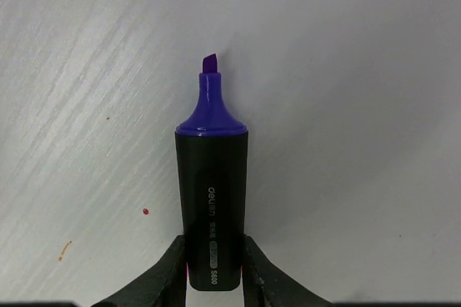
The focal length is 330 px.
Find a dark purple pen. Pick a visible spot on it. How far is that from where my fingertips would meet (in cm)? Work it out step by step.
Where the fingertips would meet: pixel (214, 244), depth: about 14.9 cm
Dark purple pen: pixel (212, 139), depth: about 11.6 cm
Forward = object depth - fingertip depth = 11.6 - 14.9 = -3.3 cm
Right of the fingertips: about 0.0 cm
Down from the fingertips: about -4.2 cm
Total distance = sqrt(forward^2 + right^2 + down^2) = sqrt((-3.3)^2 + 0.0^2 + (-4.2)^2) = 5.3 cm
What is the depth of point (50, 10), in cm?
11.5
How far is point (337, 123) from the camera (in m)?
0.131
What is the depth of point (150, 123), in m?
0.131
